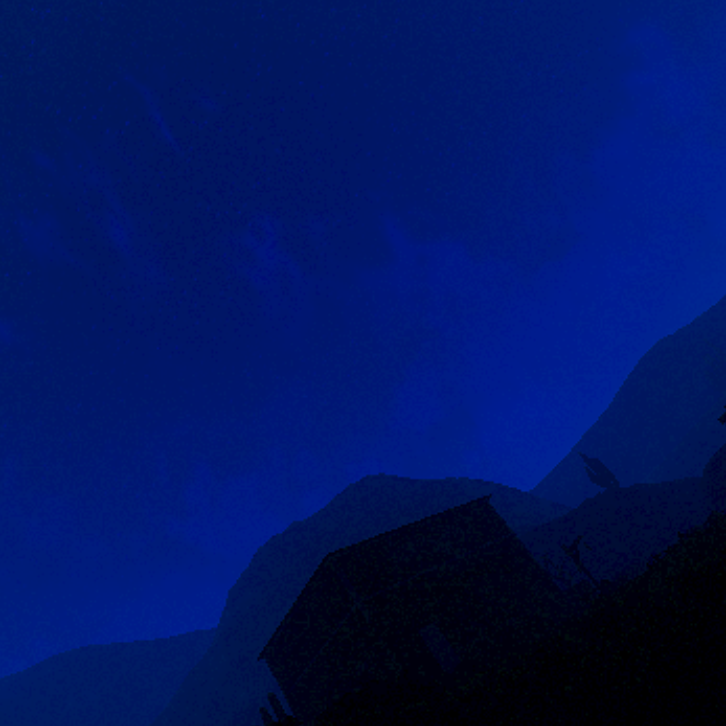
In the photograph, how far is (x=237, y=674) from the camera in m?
64.3

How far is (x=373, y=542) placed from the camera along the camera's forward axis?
91.7 feet

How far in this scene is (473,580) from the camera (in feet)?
94.5

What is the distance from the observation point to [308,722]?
94.1 ft

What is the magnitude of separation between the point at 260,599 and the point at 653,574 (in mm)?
57064

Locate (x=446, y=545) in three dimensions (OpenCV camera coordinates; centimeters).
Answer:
(364, 810, 2972)

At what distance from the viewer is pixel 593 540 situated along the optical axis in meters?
46.5

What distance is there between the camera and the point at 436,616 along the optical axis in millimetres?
26367

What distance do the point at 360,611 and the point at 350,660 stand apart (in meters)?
2.33

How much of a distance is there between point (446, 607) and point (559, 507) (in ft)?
166

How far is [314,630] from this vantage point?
2769 centimetres

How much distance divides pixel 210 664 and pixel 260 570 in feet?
38.4

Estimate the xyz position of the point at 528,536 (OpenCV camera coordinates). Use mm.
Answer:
(12044, 12872, 49707)

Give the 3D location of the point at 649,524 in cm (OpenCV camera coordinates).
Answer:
(1956, 1115, 4674)

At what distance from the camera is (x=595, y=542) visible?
46264 millimetres

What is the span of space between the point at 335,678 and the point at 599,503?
29347 mm

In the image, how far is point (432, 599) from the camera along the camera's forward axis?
24.5 meters

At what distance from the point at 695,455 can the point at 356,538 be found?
136 feet
